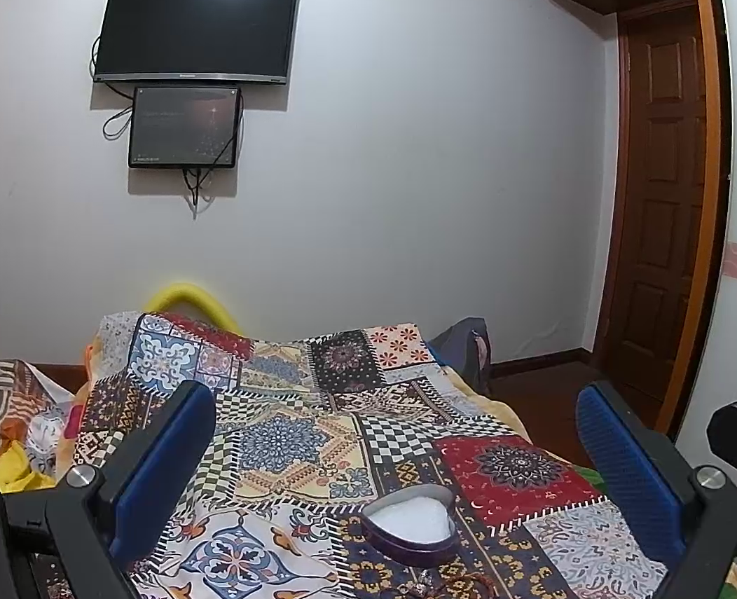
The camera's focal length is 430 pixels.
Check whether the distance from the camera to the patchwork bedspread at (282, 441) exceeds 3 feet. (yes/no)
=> No
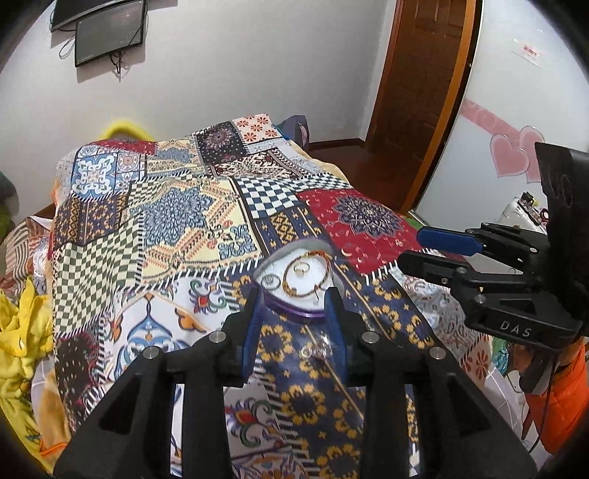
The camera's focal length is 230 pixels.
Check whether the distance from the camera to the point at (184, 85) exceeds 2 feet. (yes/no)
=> Yes
